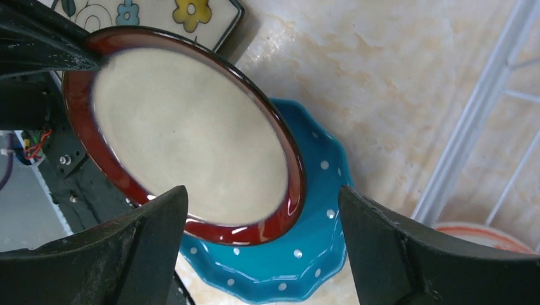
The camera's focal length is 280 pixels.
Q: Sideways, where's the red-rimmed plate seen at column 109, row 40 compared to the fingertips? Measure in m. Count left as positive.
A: 0.094
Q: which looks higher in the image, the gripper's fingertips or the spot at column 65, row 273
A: the gripper's fingertips
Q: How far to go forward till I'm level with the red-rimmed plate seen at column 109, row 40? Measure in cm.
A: 8.1
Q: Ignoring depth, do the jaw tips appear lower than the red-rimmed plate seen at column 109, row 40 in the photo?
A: yes
